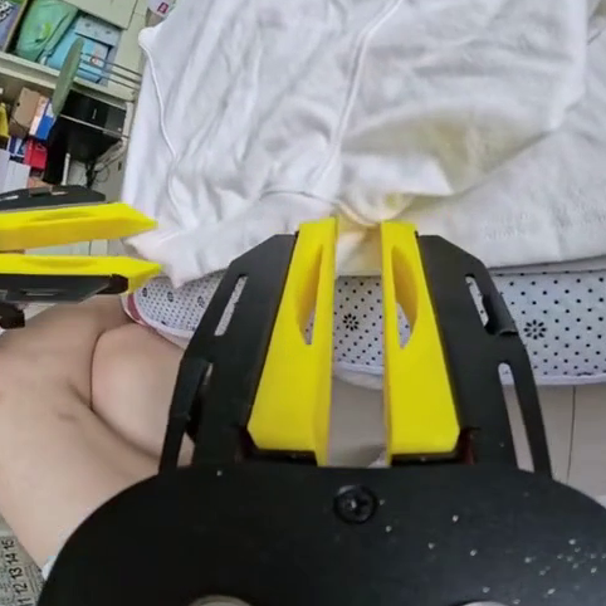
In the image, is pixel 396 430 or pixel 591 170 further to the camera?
pixel 591 170

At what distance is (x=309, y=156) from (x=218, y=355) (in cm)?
17.0

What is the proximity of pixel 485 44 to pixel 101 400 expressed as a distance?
512mm

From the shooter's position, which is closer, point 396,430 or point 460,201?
point 396,430

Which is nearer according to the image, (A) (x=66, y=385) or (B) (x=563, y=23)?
(B) (x=563, y=23)

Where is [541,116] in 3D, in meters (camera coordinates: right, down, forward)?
(0.095, -0.072, 0.106)

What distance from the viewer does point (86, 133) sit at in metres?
1.84

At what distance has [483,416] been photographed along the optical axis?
63 mm

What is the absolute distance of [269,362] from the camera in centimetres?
7.9

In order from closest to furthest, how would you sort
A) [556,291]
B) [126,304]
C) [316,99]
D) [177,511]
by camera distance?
[177,511]
[556,291]
[316,99]
[126,304]

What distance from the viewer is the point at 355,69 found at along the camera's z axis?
7.17 inches

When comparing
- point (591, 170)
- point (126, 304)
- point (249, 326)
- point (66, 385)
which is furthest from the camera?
point (126, 304)

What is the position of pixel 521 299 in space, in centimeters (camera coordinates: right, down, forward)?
(11.3, 0.2, 16.1)

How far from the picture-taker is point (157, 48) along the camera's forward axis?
1.323 ft

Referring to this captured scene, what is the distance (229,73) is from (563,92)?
0.915 ft

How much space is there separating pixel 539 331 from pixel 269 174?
201 millimetres

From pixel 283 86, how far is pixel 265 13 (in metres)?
0.09

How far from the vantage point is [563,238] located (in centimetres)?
13.0

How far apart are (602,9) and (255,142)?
24.9cm

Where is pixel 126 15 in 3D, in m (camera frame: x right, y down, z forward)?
(-1.349, -1.879, 1.785)

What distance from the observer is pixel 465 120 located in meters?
0.13

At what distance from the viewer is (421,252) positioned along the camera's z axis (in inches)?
3.86

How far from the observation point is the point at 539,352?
0.543ft
